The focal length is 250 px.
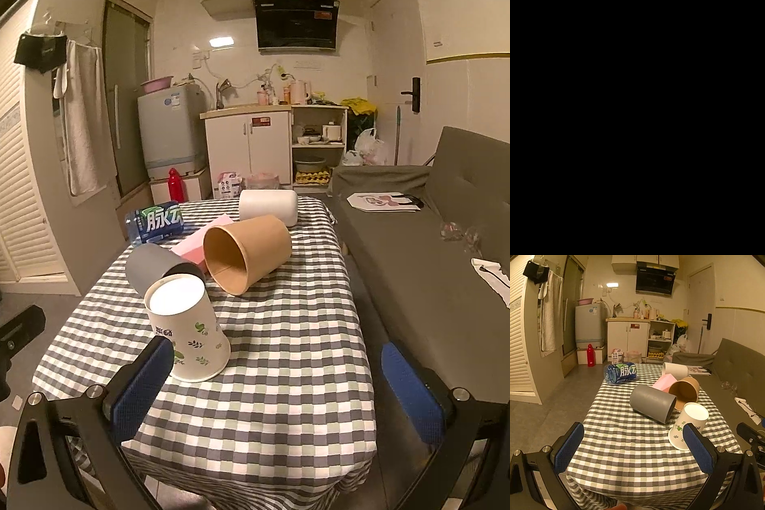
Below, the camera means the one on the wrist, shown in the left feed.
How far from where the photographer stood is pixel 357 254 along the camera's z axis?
889 mm

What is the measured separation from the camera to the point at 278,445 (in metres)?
0.147

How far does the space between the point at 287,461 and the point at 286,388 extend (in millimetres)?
67

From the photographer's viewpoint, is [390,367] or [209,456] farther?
[209,456]

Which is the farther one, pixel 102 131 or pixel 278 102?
pixel 278 102

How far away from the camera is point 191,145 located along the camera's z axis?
6.121ft

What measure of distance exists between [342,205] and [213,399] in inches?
41.43

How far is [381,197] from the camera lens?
108.2cm

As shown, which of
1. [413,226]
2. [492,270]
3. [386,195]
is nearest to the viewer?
[492,270]

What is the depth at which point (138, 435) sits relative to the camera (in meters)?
0.154

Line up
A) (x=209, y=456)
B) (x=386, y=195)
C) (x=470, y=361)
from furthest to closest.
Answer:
(x=386, y=195) → (x=470, y=361) → (x=209, y=456)

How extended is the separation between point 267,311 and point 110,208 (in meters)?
1.617

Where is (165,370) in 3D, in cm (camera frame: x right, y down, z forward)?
(-3.9, 4.7, 9.2)

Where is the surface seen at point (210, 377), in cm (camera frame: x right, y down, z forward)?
(-4.3, 11.1, 20.7)

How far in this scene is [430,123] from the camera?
41.99 inches

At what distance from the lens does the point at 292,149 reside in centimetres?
209.0

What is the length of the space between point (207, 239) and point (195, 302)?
14.5 centimetres

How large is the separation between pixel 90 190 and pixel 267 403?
1.526m

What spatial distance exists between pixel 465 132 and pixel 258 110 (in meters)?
1.524

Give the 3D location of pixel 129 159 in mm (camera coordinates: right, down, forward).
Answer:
(-1033, -777, 1753)

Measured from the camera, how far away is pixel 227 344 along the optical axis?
0.753 feet

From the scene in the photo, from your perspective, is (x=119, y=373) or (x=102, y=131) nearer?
(x=119, y=373)

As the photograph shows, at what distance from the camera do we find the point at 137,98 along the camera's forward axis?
5.572 ft
